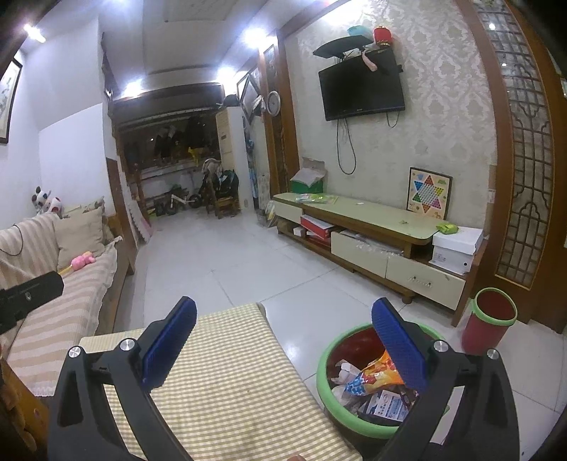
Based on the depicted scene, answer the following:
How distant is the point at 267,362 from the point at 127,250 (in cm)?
193.6

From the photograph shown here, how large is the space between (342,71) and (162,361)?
1875 millimetres

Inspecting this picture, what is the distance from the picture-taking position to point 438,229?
953 millimetres

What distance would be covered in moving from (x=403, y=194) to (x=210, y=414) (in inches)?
60.25

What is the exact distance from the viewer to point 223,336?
1.406ft

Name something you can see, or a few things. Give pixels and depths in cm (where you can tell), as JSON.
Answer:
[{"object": "television", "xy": [361, 89], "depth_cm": 121.4}, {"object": "smaller red bin", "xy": [491, 321]}, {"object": "low TV cabinet", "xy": [376, 241], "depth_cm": 122.1}]

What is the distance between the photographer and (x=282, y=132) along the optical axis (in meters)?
2.22

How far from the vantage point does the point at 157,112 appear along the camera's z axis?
9.681 feet

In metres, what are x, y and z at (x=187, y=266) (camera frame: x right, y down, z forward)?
(-0.841, 0.238, 1.776)

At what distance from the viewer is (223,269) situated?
5.497 ft

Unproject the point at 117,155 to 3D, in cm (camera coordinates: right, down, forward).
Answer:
(-193.7, -97.7, 184.2)

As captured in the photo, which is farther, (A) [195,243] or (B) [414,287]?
(A) [195,243]

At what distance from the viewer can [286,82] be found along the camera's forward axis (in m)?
1.93

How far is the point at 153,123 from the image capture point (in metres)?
3.14

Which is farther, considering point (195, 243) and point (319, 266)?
point (195, 243)

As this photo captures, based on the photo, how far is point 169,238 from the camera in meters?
2.58

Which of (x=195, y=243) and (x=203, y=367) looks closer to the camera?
(x=203, y=367)

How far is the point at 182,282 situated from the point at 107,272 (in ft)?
2.05
